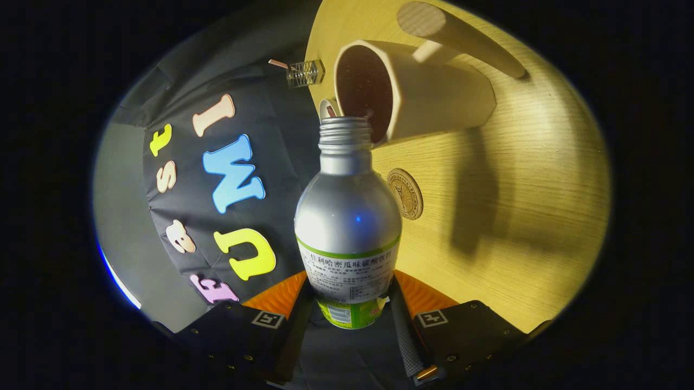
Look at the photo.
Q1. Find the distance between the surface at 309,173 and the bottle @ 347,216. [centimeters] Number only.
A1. 70.3

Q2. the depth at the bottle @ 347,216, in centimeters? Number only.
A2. 7.8

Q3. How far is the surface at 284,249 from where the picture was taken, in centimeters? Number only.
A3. 76.2

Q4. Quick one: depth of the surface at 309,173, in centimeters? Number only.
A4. 74.1

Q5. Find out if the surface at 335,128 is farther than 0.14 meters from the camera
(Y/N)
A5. N

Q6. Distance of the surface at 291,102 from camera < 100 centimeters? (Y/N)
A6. Y

